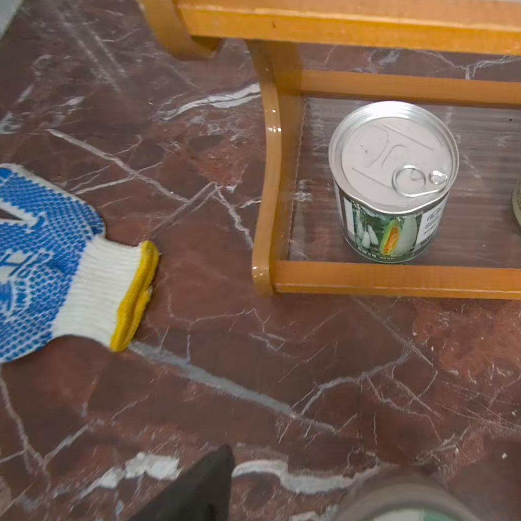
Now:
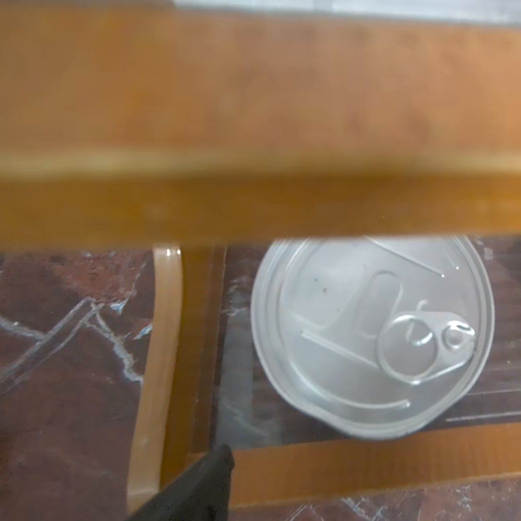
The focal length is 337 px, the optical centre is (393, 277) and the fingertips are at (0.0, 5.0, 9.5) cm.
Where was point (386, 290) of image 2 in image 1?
[400, 153]
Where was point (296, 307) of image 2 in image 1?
[350, 157]
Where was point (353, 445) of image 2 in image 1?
[374, 266]
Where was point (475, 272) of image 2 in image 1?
[452, 149]
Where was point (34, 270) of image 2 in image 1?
[181, 163]
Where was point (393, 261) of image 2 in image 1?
[405, 140]
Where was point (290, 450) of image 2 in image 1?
[335, 264]
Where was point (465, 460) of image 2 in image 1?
[443, 280]
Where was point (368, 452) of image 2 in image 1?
[384, 269]
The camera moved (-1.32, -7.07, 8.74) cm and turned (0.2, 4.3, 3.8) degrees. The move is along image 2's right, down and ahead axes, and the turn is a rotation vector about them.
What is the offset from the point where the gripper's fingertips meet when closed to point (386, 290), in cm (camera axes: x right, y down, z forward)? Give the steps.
In image 1: (400, 153)
Lens distortion: small, but non-square pixels can throw off triangulation
Depth ~ 10.8 cm
Right of the camera = (x - centre x) * depth / focal length = (386 - 393) * 10.8 / 337 = -0.2 cm
Down from the camera = (y - centre y) * depth / focal length = (290 - 277) * 10.8 / 337 = 0.4 cm
From the fingertips = (right, down, depth) - fingertips = (-0.2, 0.4, 10.8) - (0.0, 5.0, 9.5) = (-0.2, -4.6, 1.3) cm
If I closed now, would that point be between the fingertips? no
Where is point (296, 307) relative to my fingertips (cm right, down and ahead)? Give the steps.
In image 1: (350, 157)
Lens distortion: small, but non-square pixels can throw off triangulation
Depth ~ 10.2 cm
Right of the camera = (x - centre x) * depth / focal length = (296 - 393) * 10.2 / 337 = -2.9 cm
Down from the camera = (y - centre y) * depth / focal length = (307 - 277) * 10.2 / 337 = 0.9 cm
From the fingertips = (right, down, depth) - fingertips = (-2.9, 0.9, 10.2) - (0.0, 5.0, 9.5) = (-2.9, -4.1, 0.7) cm
If I closed now, would that point be between the fingertips? no
